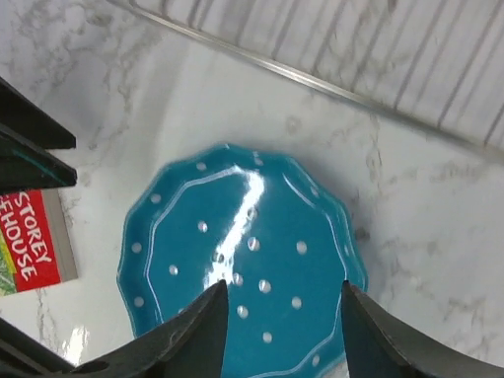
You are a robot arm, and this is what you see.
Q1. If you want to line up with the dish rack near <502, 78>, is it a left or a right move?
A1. right

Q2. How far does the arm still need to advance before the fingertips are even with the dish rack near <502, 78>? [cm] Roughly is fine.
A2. 16 cm

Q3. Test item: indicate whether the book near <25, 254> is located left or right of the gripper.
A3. left

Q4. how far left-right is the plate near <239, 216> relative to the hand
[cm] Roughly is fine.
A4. left by 4 cm

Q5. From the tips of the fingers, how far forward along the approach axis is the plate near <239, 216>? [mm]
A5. 124 mm

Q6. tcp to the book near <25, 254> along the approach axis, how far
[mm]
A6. 132 mm

